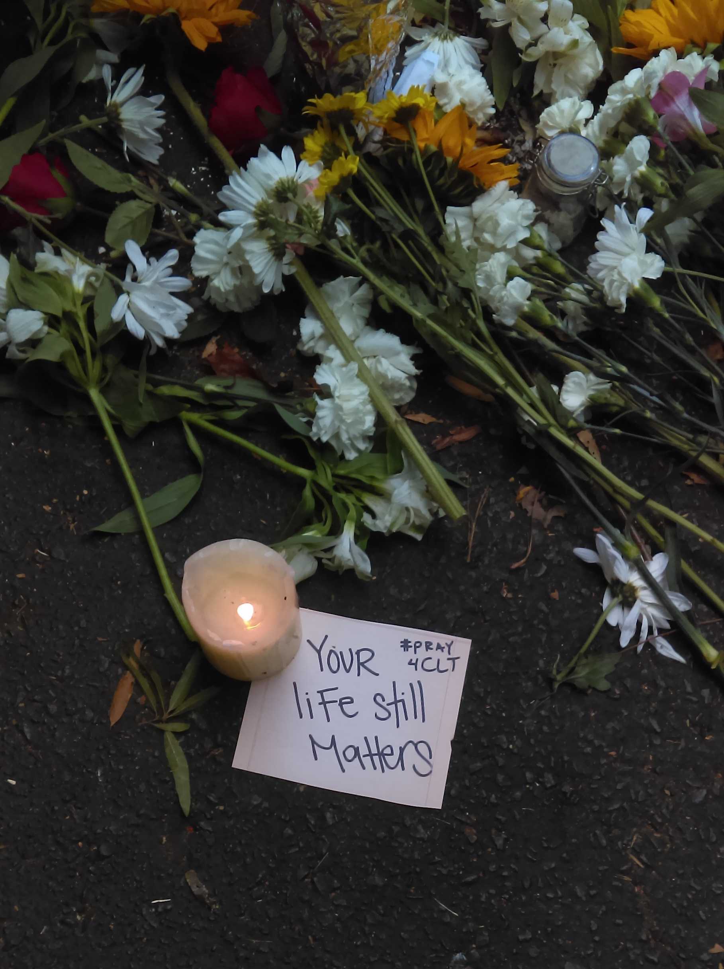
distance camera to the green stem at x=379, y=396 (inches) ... 26
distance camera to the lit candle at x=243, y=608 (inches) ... 25
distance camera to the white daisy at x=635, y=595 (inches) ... 27
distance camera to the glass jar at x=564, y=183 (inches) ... 26
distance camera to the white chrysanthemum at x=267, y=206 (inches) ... 25
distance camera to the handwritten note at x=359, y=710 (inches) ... 27
